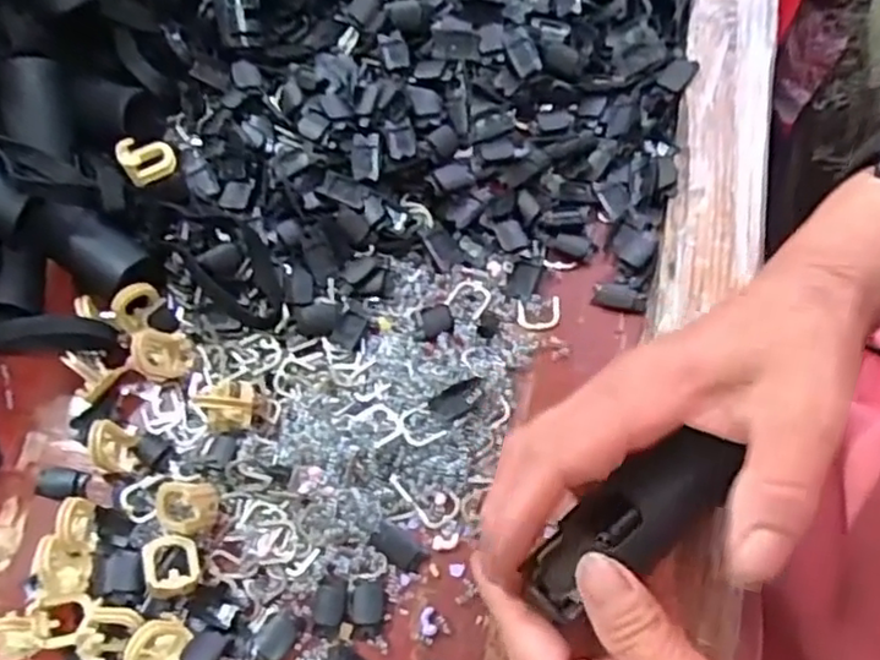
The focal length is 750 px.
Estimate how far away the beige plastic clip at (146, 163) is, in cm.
36.9
